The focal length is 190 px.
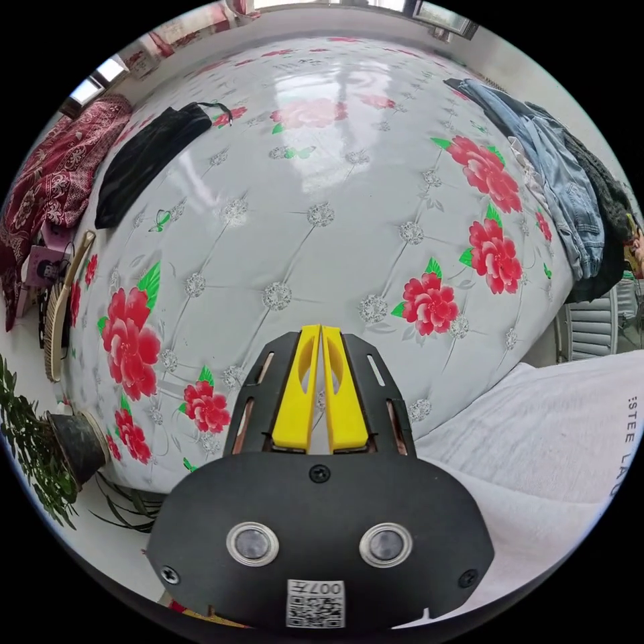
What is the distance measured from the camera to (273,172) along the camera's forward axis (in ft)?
0.746

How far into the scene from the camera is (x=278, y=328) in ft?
0.760

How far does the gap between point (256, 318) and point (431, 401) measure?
0.852 ft

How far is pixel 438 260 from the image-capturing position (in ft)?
0.756

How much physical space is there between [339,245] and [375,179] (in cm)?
12.9

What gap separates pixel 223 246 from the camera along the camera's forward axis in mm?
229

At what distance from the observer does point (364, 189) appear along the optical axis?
22.8cm

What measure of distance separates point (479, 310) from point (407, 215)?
0.176 meters

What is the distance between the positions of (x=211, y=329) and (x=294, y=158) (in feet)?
0.951

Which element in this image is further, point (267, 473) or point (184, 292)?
point (184, 292)

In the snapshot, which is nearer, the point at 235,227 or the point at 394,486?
the point at 394,486

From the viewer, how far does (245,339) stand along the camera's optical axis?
0.760 ft

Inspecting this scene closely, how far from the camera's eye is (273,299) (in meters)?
0.231

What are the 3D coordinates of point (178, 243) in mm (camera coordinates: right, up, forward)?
(-233, 131, 228)

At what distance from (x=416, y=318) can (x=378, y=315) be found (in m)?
0.053

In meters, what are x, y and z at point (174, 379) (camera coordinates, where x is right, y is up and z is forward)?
(-0.235, -0.082, 0.231)

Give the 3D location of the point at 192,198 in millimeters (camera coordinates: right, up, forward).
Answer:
(-225, 216, 227)

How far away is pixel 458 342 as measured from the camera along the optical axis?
0.226 metres

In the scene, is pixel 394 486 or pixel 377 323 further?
pixel 377 323

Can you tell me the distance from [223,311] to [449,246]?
336 millimetres

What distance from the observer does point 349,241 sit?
0.230m
